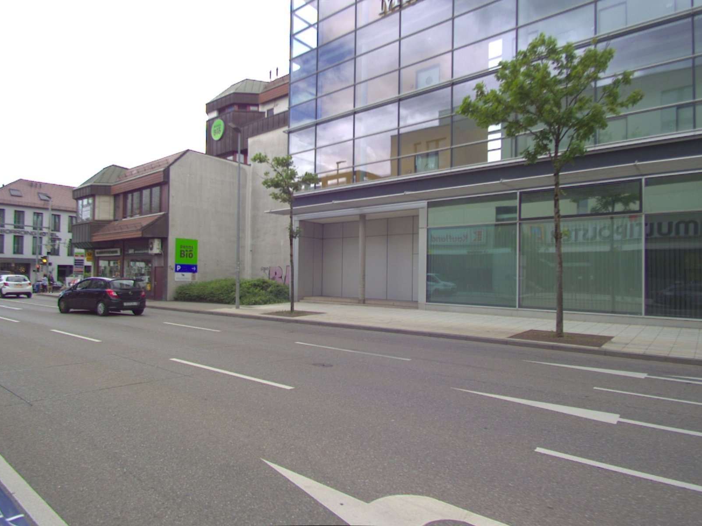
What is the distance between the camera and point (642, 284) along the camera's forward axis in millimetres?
13375

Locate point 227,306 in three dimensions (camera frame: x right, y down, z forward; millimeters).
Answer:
(-5545, 1879, 19268)

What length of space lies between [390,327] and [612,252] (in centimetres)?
738

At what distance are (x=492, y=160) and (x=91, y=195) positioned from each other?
2662 centimetres

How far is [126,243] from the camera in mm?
28311

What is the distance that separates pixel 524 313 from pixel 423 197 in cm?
583

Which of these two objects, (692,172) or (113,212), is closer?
(692,172)

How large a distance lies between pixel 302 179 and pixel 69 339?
1130 centimetres

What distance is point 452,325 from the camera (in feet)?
40.9

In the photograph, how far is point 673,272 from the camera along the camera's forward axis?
13.0 metres

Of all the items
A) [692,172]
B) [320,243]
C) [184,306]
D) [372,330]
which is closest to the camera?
[372,330]

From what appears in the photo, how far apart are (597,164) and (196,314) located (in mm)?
14213

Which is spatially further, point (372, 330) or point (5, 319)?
point (5, 319)

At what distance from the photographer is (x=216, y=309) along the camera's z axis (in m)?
17.8

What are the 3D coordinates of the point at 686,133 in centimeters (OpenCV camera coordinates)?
(948, -358, 1295)

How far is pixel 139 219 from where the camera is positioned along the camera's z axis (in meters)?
26.1

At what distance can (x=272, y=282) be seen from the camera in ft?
75.8

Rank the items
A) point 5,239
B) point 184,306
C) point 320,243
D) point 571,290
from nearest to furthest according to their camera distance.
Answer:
1. point 571,290
2. point 184,306
3. point 320,243
4. point 5,239

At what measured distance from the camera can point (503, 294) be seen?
16011mm

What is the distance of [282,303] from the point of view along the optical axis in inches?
786

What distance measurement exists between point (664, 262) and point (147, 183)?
2545 centimetres

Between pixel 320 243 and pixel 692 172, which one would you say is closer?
pixel 692 172

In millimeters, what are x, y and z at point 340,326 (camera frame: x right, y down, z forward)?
(-331, 1846, 13125)
